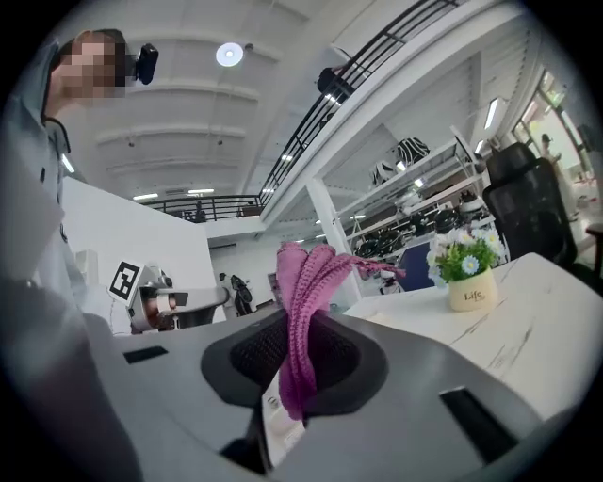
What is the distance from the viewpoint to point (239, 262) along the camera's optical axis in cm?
475.2

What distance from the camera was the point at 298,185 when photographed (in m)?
2.757

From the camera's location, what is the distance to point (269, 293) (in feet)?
16.281

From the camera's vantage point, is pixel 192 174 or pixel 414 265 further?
pixel 192 174

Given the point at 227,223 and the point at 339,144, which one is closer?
the point at 339,144

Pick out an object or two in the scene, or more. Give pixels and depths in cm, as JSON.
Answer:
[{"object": "cloth", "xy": [306, 312], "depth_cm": 8.9}]

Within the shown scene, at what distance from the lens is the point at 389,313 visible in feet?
1.264

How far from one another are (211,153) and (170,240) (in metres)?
5.025

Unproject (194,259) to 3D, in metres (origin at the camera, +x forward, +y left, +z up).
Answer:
(1.919, 1.644, -0.314)

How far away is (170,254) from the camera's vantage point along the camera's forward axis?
1712 millimetres

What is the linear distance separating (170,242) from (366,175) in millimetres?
4456

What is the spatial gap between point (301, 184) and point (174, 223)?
93.09 inches

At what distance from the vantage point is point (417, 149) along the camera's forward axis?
118.4cm

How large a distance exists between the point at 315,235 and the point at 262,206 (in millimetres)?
2750

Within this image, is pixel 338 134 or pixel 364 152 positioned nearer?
pixel 338 134

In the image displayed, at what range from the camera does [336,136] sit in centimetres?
180.7

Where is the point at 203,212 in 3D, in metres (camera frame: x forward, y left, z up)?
(3.945, 3.048, 0.853)

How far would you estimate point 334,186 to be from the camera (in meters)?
3.615
